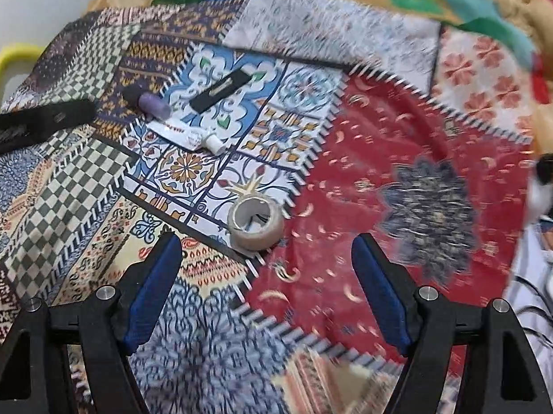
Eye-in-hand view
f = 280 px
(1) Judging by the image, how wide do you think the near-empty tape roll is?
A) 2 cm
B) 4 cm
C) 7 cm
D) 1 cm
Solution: B
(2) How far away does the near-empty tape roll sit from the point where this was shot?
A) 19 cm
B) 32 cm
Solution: A
